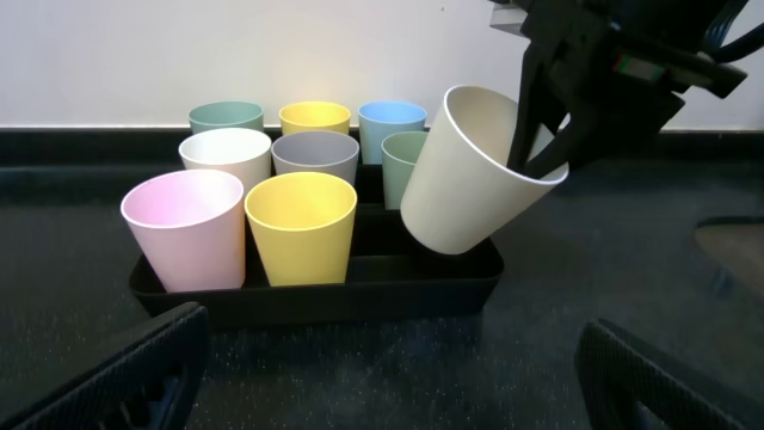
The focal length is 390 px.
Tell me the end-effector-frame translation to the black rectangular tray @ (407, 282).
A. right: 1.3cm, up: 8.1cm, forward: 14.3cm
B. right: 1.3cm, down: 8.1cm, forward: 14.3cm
B
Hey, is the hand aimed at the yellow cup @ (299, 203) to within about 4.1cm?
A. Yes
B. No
B
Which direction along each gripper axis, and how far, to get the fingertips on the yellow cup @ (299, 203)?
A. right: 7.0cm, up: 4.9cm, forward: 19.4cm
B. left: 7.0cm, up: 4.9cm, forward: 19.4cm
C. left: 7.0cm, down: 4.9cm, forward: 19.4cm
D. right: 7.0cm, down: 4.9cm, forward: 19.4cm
C
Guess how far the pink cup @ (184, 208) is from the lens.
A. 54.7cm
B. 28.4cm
B
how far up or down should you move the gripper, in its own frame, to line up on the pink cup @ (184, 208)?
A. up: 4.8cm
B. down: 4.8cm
B
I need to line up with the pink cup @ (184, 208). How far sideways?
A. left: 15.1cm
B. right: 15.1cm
A
